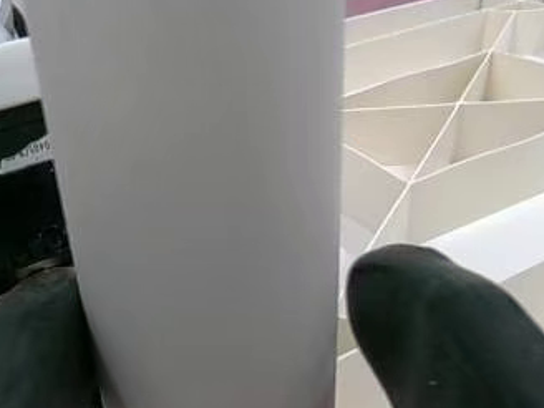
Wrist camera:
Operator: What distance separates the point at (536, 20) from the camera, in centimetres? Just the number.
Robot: 47.5
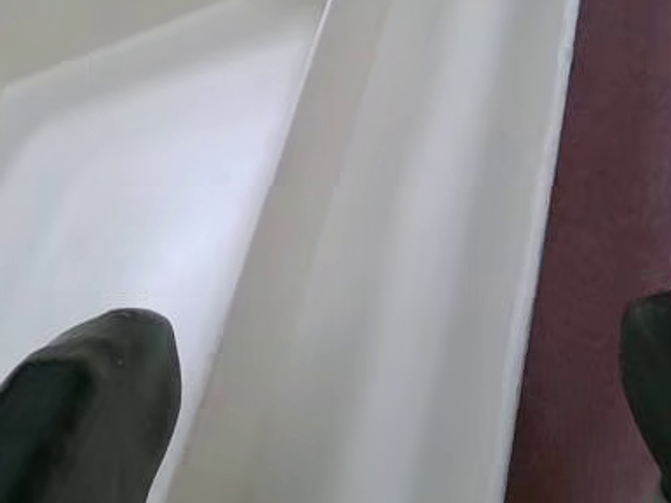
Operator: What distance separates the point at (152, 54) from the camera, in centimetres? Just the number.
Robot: 22.4
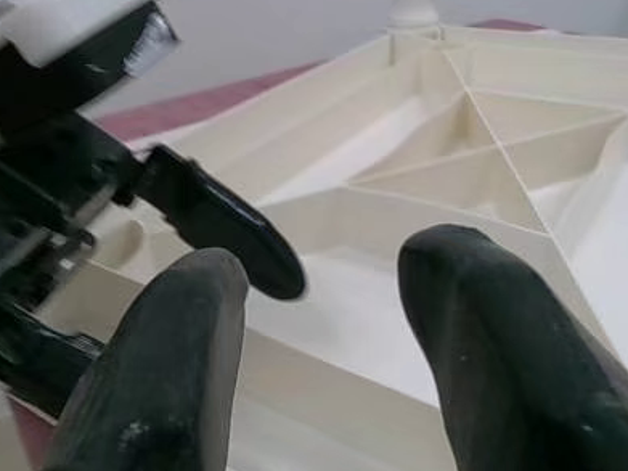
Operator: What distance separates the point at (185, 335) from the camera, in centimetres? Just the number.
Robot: 7.0
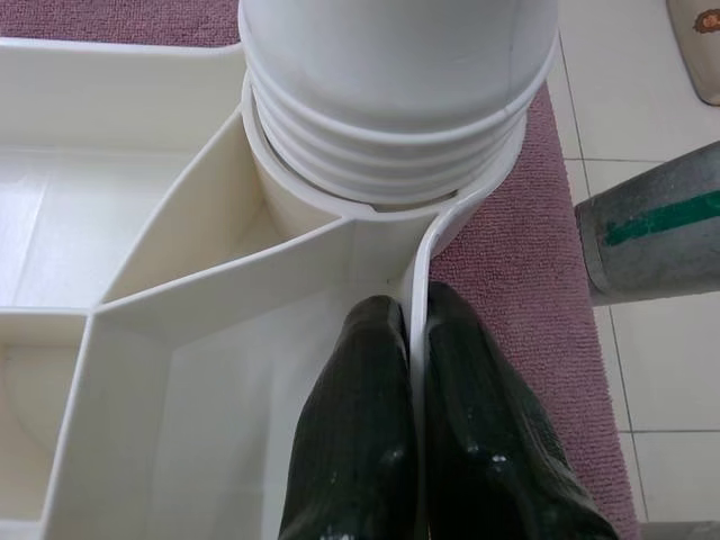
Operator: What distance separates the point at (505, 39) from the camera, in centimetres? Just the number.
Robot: 6.6
